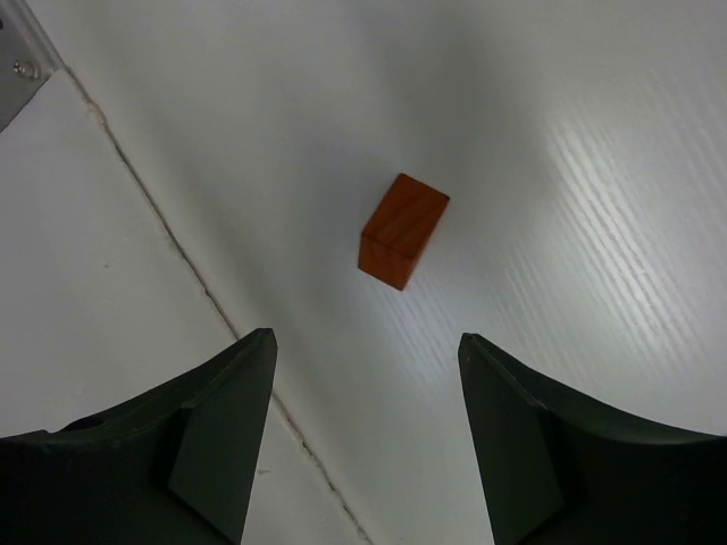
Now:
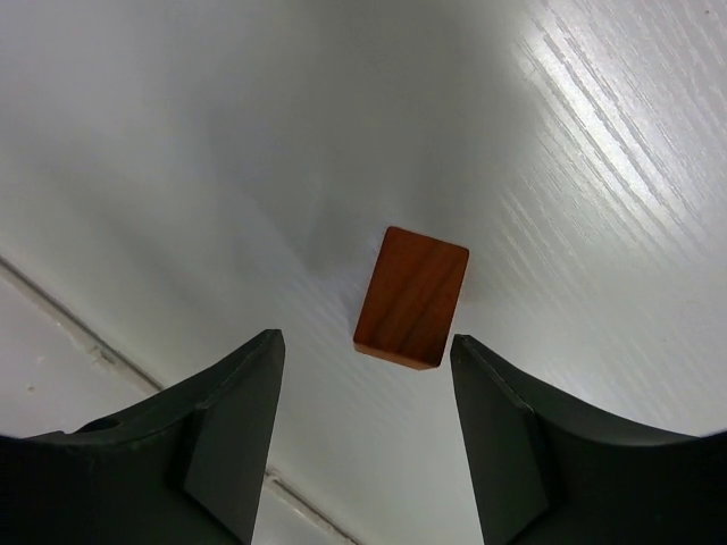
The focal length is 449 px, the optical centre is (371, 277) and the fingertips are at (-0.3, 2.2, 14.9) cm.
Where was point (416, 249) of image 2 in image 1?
[415, 189]
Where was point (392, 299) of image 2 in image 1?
[392, 215]
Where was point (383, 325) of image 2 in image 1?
[383, 229]
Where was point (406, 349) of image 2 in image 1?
[395, 246]
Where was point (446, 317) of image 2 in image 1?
[427, 231]
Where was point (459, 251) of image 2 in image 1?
[443, 197]
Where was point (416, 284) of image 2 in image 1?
[410, 209]
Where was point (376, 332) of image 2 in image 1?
[377, 231]
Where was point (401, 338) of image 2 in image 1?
[393, 238]
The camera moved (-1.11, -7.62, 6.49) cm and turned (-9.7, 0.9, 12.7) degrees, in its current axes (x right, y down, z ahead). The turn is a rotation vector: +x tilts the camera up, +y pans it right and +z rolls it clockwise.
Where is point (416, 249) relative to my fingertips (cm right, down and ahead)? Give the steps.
Same point in image 1: (415, 189)
Lens distortion: small
Corrected for the turn = (415, 189) rotated by (9.7, -0.9, -12.7) degrees = (380, 100)
Disparity in y = 100 - 249 = -149 px
Pixels from centre = 100 - 277 = -177 px
Depth = (focal length * move down - pixels from centre * move ahead) / disparity = (449 * (-7.62) - (-177) * 6.49) / (-149) = (-3421.38 - (-1148.73)) / (-149) = -2272.65 / (-149) = 15.3 cm
Right of the camera = (x - centre x) * depth / focal length = (416 - 371) * 15.3 / 449 = 1.5 cm
Down from the camera = (y - centre y) * depth / focal length = (249 - 277) * 15.3 / 449 = -1.0 cm
From the fingertips = (right, down, depth) - fingertips = (1.5, -1.0, 15.3) - (-0.3, 2.2, 14.9) = (1.8, -3.2, 0.4) cm
Would closing now pinch that exact spot? no
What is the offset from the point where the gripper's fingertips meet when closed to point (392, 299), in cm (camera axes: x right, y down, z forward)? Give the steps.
Same point in image 1: (392, 215)
Lens distortion: small
Corrected for the turn = (392, 215) rotated by (9.7, -0.9, -12.7) degrees = (362, 133)
Disparity in y = 133 - 299 = -166 px
Pixels from centre = 133 - 277 = -144 px
Depth = (focal length * move down - pixels from centre * move ahead) / disparity = (449 * (-7.62) - (-144) * 6.49) / (-166) = (-3421.38 - (-934.56)) / (-166) = -2486.82 / (-166) = 15.0 cm
Right of the camera = (x - centre x) * depth / focal length = (392 - 371) * 15.0 / 449 = 0.7 cm
Down from the camera = (y - centre y) * depth / focal length = (299 - 277) * 15.0 / 449 = 0.7 cm
From the fingertips = (right, down, depth) - fingertips = (0.7, 0.7, 15.0) - (-0.3, 2.2, 14.9) = (1.0, -1.5, 0.1) cm
Would closing now pinch that exact spot? maybe
